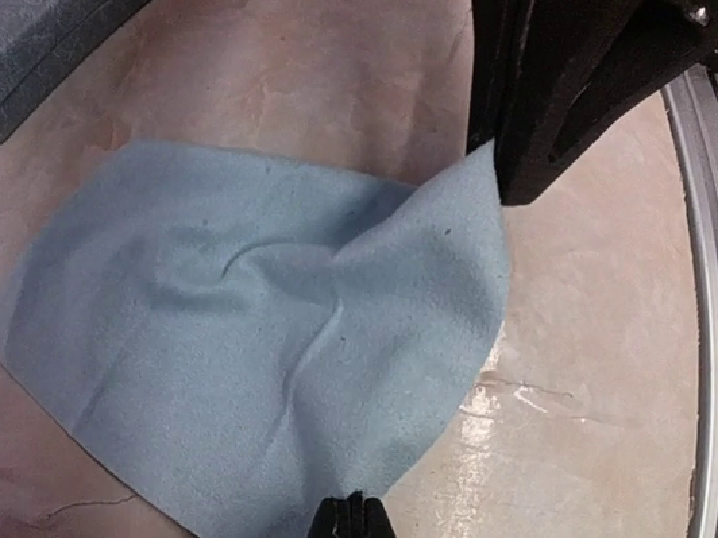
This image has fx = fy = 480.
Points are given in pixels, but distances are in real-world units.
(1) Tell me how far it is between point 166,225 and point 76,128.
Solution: Approximately 2.3 inches
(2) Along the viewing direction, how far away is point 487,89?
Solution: Approximately 3.6 inches
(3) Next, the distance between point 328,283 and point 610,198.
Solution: Approximately 4.4 inches
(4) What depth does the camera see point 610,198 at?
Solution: Approximately 6.3 inches
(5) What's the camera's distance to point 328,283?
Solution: Approximately 4.8 inches
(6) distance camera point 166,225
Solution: Approximately 5.1 inches
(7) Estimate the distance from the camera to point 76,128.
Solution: Approximately 5.6 inches
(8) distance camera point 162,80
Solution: Approximately 6.1 inches
